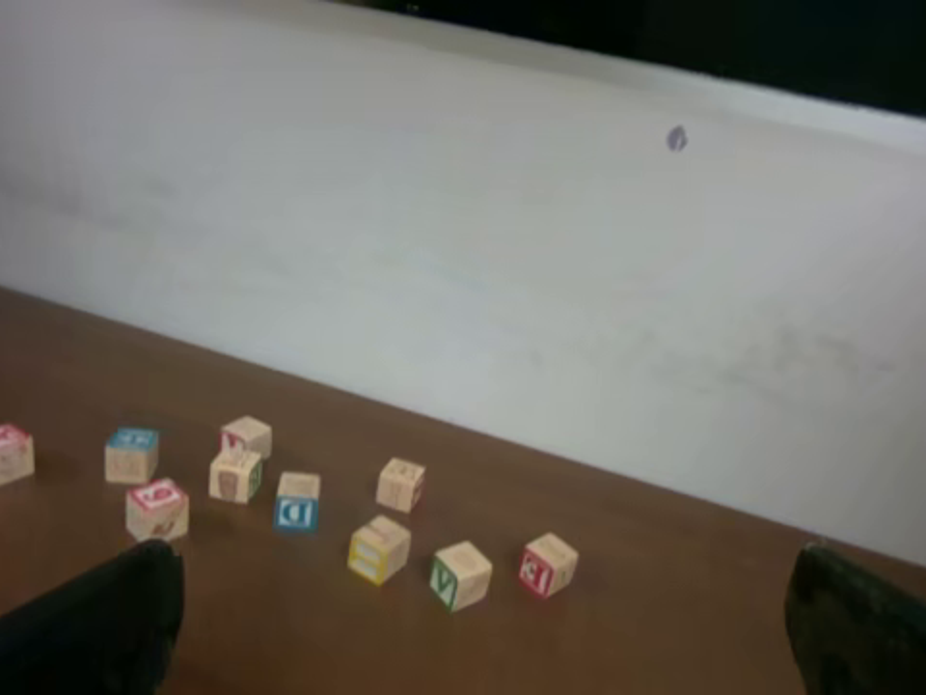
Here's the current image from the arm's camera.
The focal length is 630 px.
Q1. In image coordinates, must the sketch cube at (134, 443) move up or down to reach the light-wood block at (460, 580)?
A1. Down.

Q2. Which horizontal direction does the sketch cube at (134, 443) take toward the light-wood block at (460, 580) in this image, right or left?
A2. Right.

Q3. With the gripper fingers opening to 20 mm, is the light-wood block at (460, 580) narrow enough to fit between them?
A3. No.

